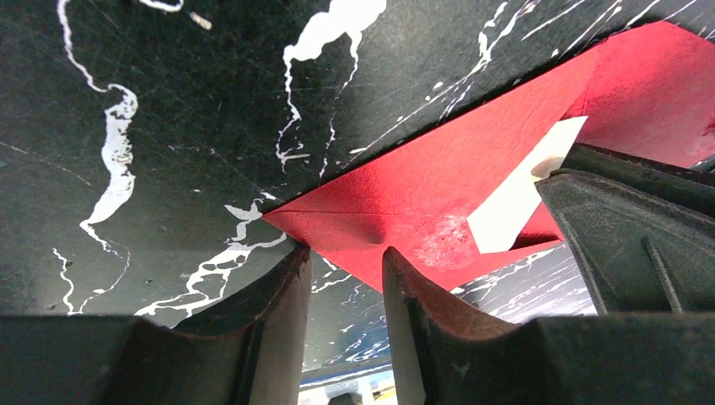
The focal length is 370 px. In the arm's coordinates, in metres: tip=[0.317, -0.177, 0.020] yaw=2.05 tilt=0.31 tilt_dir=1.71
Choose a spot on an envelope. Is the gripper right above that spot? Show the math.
Envelope: pixel (637, 84)
Spot straight below the gripper: (343, 245)
Offset right in the picture ≈ 0.098 m
Offset up in the picture ≈ 0.061 m
Picture right, in the arm's axes = (cos(yaw), sin(yaw)) = (cos(2.05), sin(2.05)) = (-0.461, 0.887)
Picture up, in the arm's axes = (-sin(yaw), cos(yaw)) = (-0.887, -0.461)
Move = offset right * picture right + offset up * picture up = 0.098 * (-0.461, 0.887) + 0.061 * (-0.887, -0.461) = (-0.099, 0.059) m
Target = tip + move = (0.317, -0.177) + (-0.099, 0.059) = (0.218, -0.118) m
Length of the move = sqrt((-0.099)^2 + 0.059^2) = 0.115 m
Lined up (within 0.02 m)? 0.115 >= 0.02, so no
